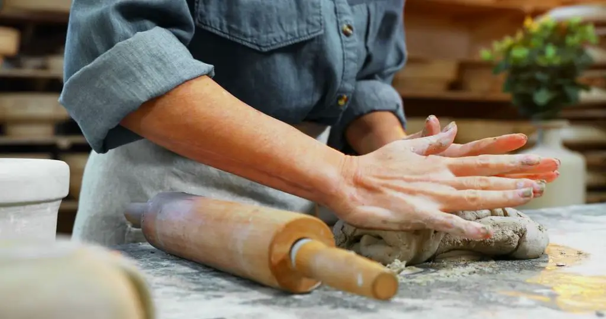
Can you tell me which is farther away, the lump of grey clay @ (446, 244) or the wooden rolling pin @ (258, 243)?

the lump of grey clay

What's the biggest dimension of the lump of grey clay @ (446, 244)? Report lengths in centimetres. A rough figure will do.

23 centimetres

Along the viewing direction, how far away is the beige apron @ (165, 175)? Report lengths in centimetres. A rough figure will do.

116 centimetres

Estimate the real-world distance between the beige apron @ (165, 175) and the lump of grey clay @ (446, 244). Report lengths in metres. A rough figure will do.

0.40 metres

